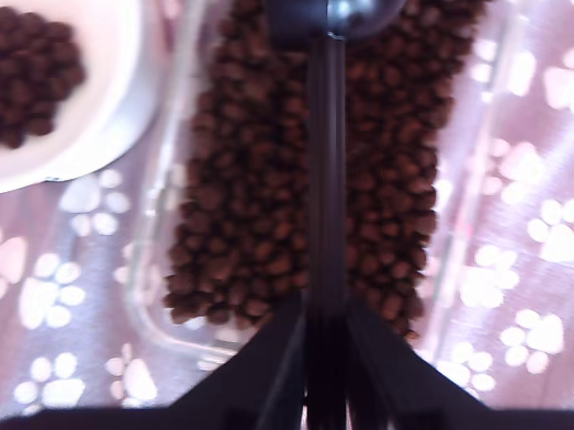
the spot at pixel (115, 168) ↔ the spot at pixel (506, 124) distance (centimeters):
18.7
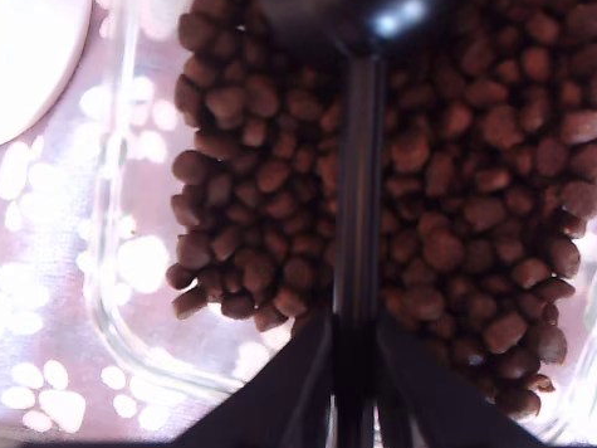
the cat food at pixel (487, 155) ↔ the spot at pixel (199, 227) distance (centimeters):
7.6
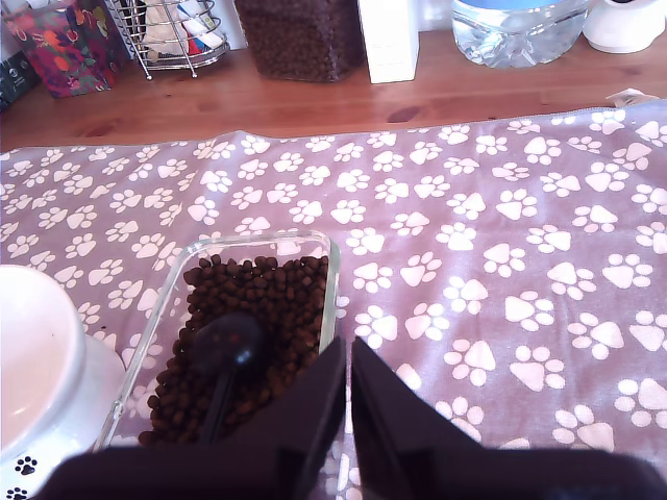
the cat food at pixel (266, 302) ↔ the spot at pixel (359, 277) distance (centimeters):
8.3
